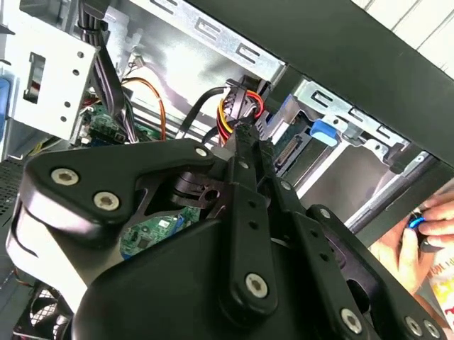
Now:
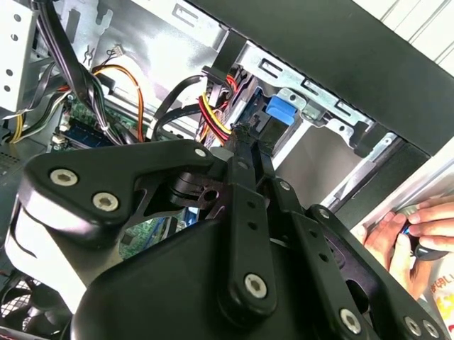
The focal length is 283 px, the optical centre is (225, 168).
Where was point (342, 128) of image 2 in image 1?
[378, 147]
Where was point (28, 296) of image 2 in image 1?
[55, 305]
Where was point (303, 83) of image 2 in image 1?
[350, 111]
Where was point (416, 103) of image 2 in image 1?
[450, 127]
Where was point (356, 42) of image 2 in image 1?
[403, 76]
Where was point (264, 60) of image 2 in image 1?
[317, 92]
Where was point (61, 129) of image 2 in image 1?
[83, 141]
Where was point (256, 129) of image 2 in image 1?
[298, 149]
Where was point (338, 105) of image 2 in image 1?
[379, 129]
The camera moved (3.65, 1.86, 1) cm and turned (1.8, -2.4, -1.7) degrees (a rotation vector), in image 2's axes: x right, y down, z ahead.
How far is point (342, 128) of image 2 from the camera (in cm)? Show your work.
In image 1: (378, 147)
Lens distortion: small
Corrected for the turn = (378, 147) rotated by (-1.8, 2.4, 1.7) degrees = (394, 160)
Shift in x = 394 − 342 = 52 px
Pixels from centre = 394 − 225 = 169 px
Depth = (focal length × move right − pixels from centre × move ahead) ÷ shift = (283 × 3.65 − 169 × 1) ÷ 52 = (1032.95 − 169) ÷ 52 = 863.95 ÷ 52 = 16.6 cm
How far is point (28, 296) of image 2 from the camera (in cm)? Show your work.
In image 1: (55, 305)
Lens distortion: small
Corrected for the turn = (55, 305) rotated by (-1.8, 2.4, 1.7) degrees = (64, 308)
Shift in x = 64 − 28 = 36 px
Pixels from centre = 64 − 225 = -161 px
Depth = (focal length × move right − pixels from centre × move ahead) ÷ shift = (283 × 3.65 − (-161) × 1) ÷ 36 = (1032.95 − (-161)) ÷ 36 = 1193.95 ÷ 36 = 33.2 cm
